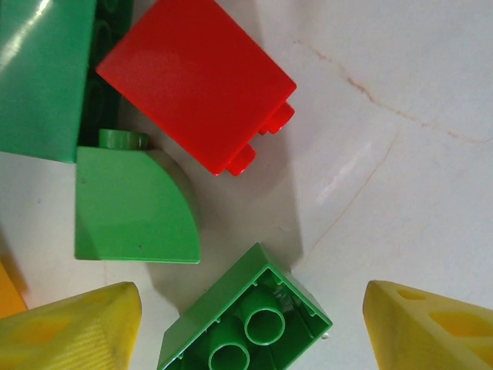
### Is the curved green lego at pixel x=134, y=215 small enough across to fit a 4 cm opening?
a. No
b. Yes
b. Yes

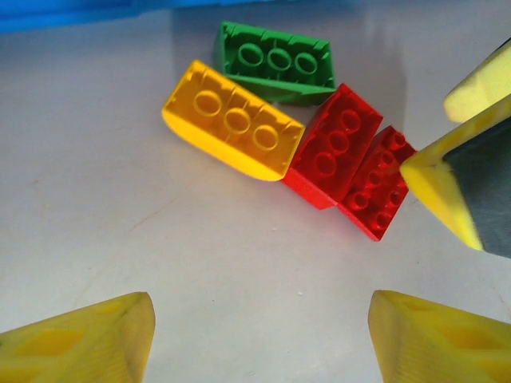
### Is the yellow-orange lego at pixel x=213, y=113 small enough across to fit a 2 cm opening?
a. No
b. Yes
a. No

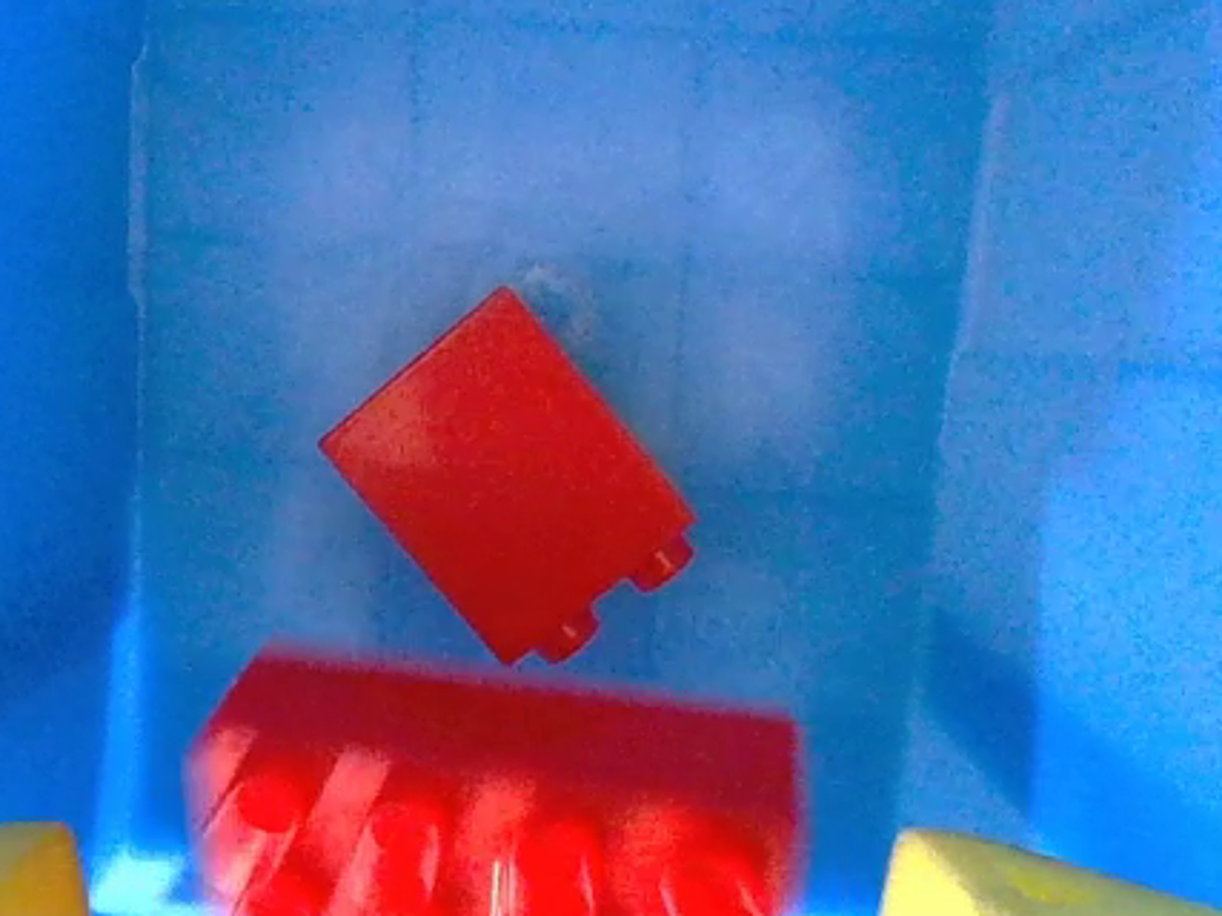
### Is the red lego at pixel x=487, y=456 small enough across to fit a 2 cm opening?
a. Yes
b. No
b. No

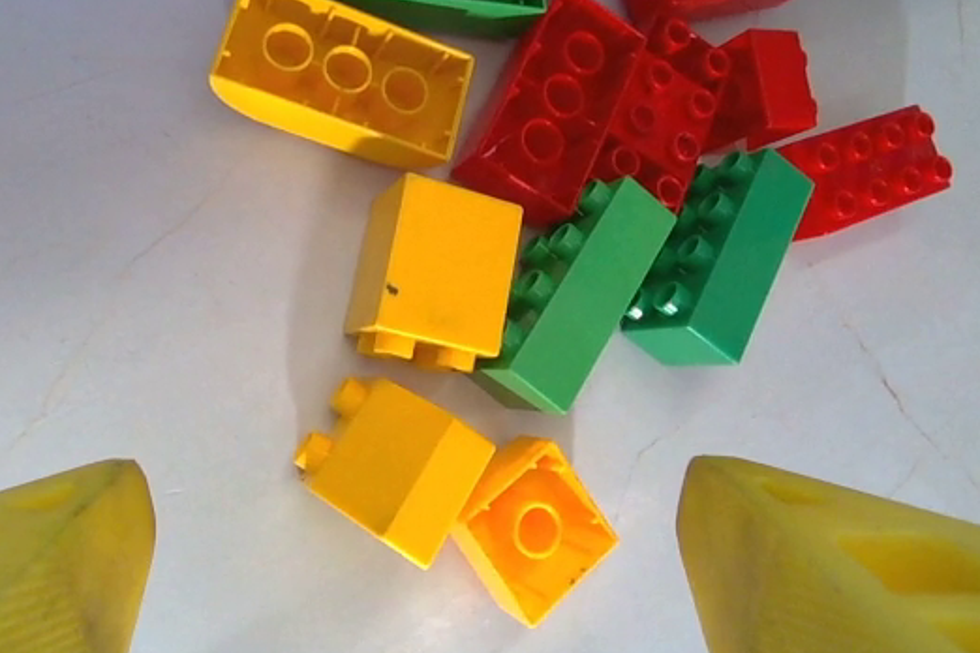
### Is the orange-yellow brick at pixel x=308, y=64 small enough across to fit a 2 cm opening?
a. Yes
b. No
b. No

